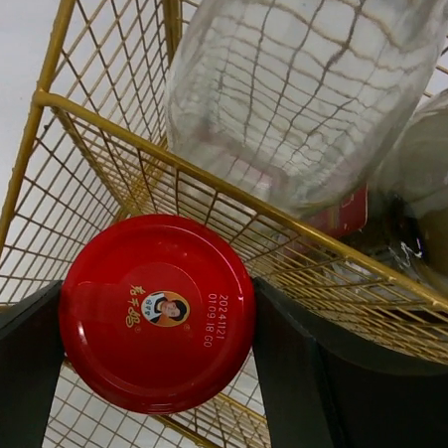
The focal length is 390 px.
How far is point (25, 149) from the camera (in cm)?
12.6
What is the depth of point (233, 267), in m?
0.126
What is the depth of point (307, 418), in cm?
8.5
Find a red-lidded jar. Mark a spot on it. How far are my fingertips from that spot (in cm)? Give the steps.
Where the fingertips would meet: pixel (158, 287), depth ≈ 14.9 cm
Red-lidded jar: pixel (158, 298), depth ≈ 12.4 cm
Forward = object depth - fingertip depth = 12.4 - 14.9 = -2.5 cm
Right of the fingertips ≈ 0.1 cm
Down from the fingertips ≈ 0.0 cm
Straight-line distance = √(forward² + right² + down²) = √((-2.5)² + 0.1² + 0.0²) = 2.5 cm
